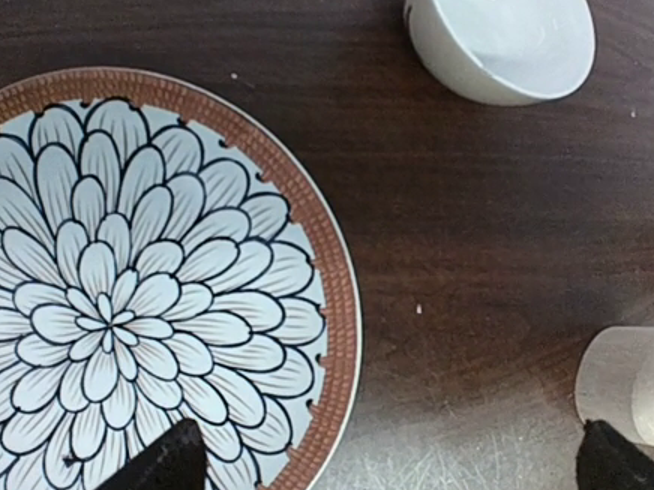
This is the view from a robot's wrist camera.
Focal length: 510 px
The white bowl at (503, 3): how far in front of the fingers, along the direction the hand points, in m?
0.255 m
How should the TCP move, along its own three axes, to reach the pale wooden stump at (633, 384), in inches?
right by 5.6 in, down by 4.9 in, forward by 5.1 in
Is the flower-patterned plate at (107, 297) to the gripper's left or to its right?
left
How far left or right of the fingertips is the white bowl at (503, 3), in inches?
right by 2.7 in
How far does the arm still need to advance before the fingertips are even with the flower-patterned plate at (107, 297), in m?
0.087 m
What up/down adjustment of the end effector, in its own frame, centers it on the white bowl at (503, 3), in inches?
up by 2.9 in
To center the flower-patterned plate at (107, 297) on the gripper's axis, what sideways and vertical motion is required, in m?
left by 0.120 m, down by 0.030 m
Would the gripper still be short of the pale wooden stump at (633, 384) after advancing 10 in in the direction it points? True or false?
false
